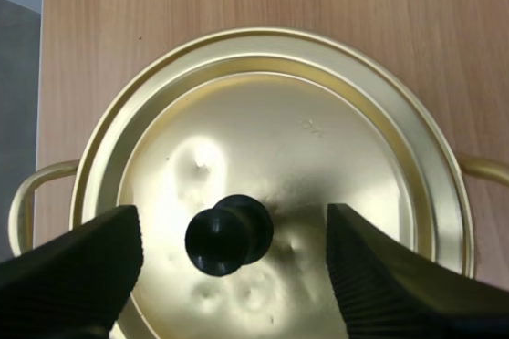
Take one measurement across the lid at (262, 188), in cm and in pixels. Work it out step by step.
Physical size ≈ 16.0 cm
Edges: (75, 188), (462, 188)
Apparent size = 462 - 75 = 387 px
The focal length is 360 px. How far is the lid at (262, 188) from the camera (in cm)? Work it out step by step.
Depth = focal length * physical size / apparent size = 360 * 16.0 / 387 = 14.9 cm
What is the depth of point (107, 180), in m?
0.159
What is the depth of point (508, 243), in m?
0.184
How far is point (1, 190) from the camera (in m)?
1.243
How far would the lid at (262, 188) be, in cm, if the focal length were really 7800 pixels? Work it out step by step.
Depth = focal length * physical size / apparent size = 7800 * 16.0 / 387 = 322.5 cm
